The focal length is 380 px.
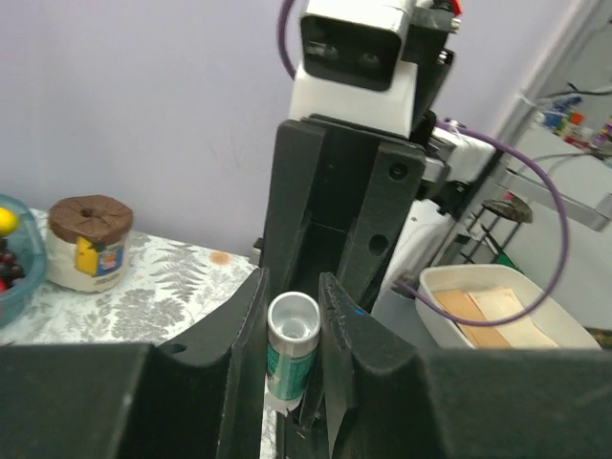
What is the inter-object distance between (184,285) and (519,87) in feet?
2.235

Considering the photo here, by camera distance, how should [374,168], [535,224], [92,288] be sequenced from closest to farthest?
1. [374,168]
2. [92,288]
3. [535,224]

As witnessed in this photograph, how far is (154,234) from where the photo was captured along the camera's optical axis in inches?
30.88

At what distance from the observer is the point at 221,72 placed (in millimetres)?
609

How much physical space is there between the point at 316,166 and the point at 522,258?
2.900 meters

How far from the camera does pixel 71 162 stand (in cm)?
69.1

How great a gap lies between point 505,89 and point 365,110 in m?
0.605

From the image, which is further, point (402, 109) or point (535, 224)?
point (535, 224)

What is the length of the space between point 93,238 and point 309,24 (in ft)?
1.605

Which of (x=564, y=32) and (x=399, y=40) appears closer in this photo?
(x=399, y=40)

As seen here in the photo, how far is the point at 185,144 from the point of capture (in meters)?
0.679

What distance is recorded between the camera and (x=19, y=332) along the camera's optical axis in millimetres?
502

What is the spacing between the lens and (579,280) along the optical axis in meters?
2.241

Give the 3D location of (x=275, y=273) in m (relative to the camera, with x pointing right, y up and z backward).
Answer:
(-0.010, -0.018, -0.166)

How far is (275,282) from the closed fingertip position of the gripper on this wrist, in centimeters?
1.8

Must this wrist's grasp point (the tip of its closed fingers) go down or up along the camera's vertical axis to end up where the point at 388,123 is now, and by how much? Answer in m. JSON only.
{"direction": "up", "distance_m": 0.070}

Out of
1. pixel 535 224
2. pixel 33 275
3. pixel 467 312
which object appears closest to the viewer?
pixel 33 275

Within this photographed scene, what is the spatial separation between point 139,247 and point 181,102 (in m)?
0.277

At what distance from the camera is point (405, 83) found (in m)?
0.168

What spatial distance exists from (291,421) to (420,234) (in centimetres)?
31.4

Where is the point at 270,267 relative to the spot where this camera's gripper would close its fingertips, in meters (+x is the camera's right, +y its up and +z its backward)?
(-0.011, 0.003, -0.017)

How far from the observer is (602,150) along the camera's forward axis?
2.518 m

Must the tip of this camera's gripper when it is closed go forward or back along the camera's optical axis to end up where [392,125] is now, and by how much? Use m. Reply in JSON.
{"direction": "forward", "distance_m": 0.028}

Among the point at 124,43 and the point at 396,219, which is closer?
the point at 396,219

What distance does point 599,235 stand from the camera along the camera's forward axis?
2164 millimetres

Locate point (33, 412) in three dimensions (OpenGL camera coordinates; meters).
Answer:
(-0.021, -0.014, -0.030)

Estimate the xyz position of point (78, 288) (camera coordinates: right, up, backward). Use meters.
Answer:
(-0.336, -0.085, -0.570)
